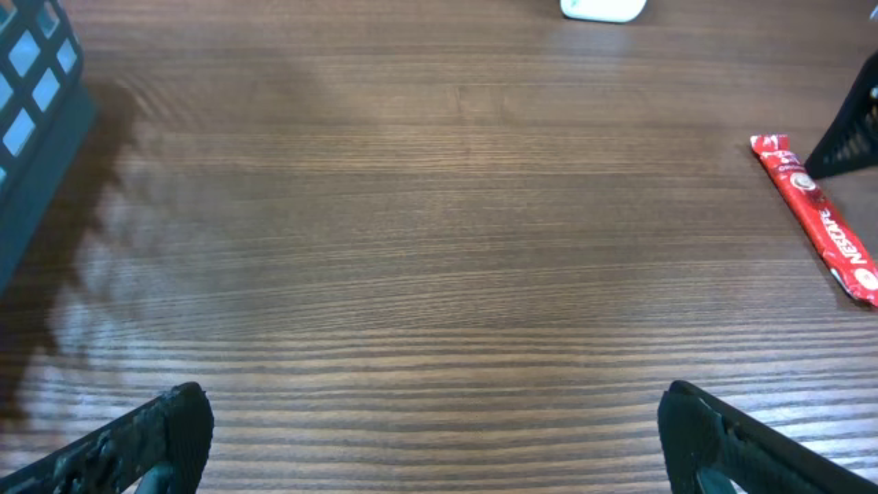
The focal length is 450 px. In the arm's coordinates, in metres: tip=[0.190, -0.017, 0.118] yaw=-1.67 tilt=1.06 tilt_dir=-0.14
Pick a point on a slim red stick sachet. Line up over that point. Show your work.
Slim red stick sachet: pixel (848, 261)
Spot straight below the gripper: (410, 483)
Gap right in the image ~ 0.288 m
Gap up in the image ~ 0.138 m
Image right, in the arm's axes = (cos(yaw), sin(yaw)) = (cos(-1.67), sin(-1.67)) = (-0.099, -0.995)
Image up, in the arm's axes = (-sin(yaw), cos(yaw)) = (0.995, -0.099)
Move = gap right * image right + gap up * image up = 0.288 * (-0.099, -0.995) + 0.138 * (0.995, -0.099) = (0.109, -0.300) m
Goal = tip + move = (0.190, -0.017) + (0.109, -0.300) = (0.299, -0.317) m
Length of the move = sqrt(0.109**2 + (-0.300)**2) = 0.319 m
Lined up to begin with (within 0.02 m)? 0.319 >= 0.02, so no
